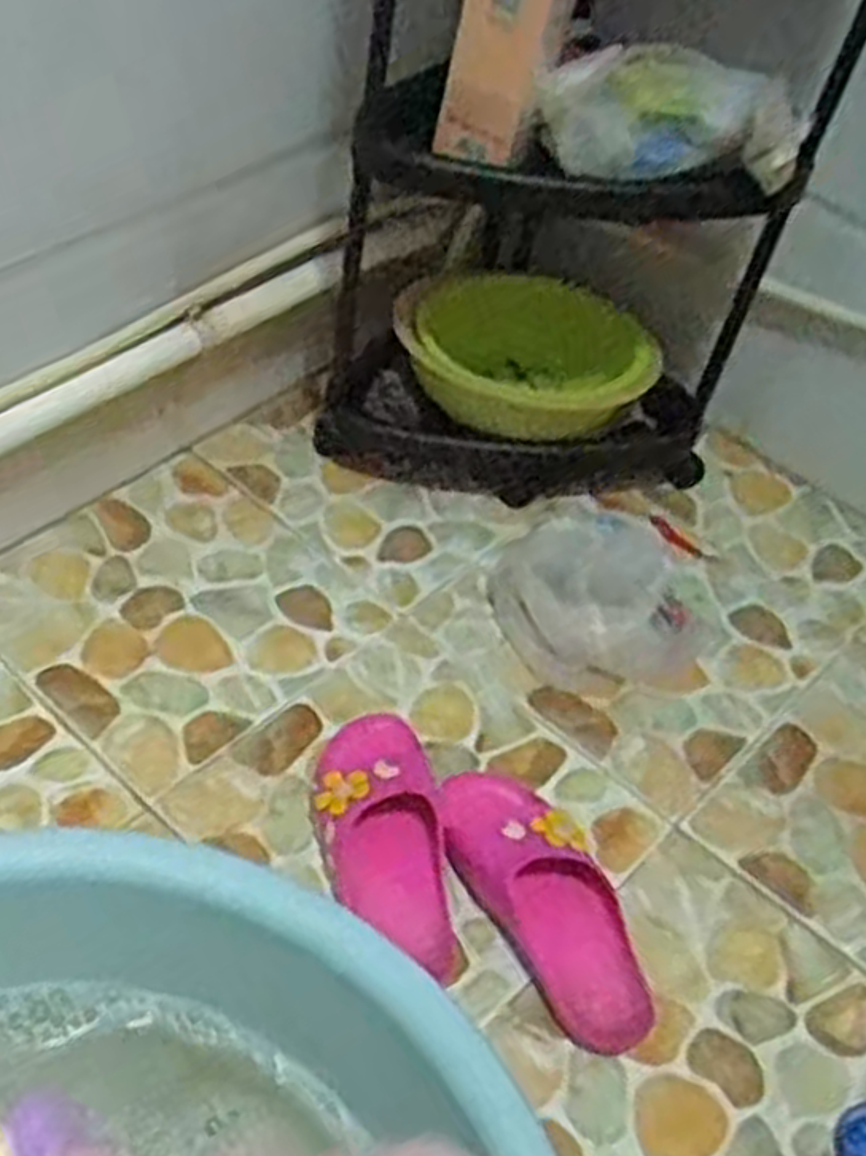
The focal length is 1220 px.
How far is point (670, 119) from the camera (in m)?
0.919
